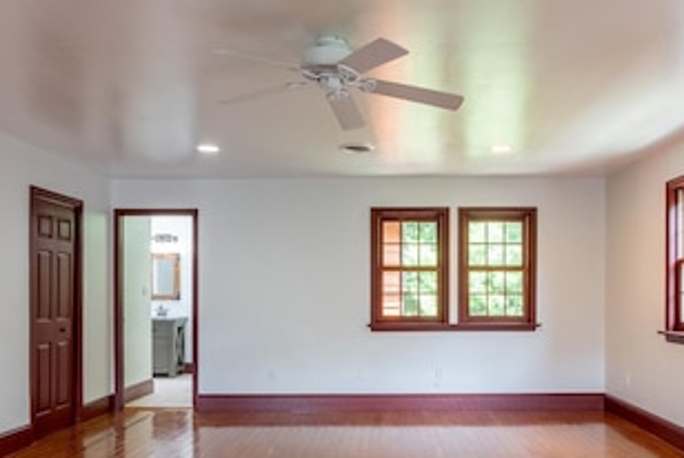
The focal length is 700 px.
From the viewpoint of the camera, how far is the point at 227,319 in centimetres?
730

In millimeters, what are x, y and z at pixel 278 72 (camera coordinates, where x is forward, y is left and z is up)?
(3895, 333, 826)

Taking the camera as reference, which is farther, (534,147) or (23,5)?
(534,147)

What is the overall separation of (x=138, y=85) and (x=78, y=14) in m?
1.01

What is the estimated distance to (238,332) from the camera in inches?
287

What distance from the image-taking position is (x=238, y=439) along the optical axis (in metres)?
5.81

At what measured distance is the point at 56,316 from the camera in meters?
6.27

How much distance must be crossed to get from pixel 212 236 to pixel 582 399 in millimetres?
4206

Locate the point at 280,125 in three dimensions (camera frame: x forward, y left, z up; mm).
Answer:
(5042, 420, 706)

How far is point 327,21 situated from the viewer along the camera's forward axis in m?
3.14

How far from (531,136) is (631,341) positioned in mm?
2422

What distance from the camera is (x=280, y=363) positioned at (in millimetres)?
7241

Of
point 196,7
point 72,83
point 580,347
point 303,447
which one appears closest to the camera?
point 196,7

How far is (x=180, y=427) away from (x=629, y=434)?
13.1ft

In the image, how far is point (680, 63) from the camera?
367 cm

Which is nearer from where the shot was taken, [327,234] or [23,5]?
[23,5]

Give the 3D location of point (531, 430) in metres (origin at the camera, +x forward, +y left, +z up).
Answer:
(6.01, -1.69, -1.79)

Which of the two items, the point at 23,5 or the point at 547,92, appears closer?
the point at 23,5

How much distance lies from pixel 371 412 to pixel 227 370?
1563 millimetres

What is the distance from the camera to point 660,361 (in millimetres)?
5750

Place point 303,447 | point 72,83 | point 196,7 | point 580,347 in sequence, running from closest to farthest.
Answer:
1. point 196,7
2. point 72,83
3. point 303,447
4. point 580,347

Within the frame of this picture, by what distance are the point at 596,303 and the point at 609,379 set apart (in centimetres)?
79

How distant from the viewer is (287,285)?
7.31m
